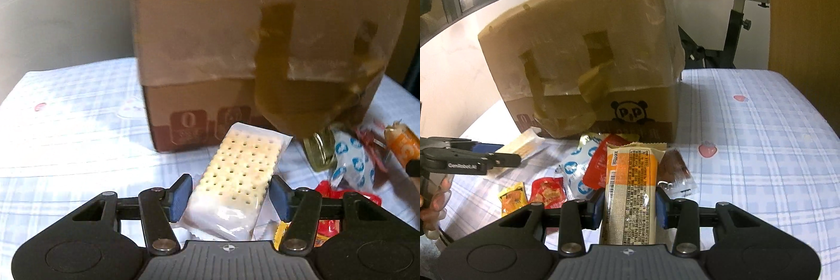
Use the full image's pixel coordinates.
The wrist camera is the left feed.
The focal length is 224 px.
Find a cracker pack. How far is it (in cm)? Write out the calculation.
Position in the image: (234, 181)
Endpoints: (205, 169), (266, 193)
Span in the image = sqrt((266 - 205)^2 + (193 - 169)^2) = 66 px
True span ≈ 4.4 cm
Depth = focal length * true span / span in the image = 224 * 4.4 / 66 = 14.9 cm
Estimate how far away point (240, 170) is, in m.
0.147
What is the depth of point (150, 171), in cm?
20.3
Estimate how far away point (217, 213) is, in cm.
12.5
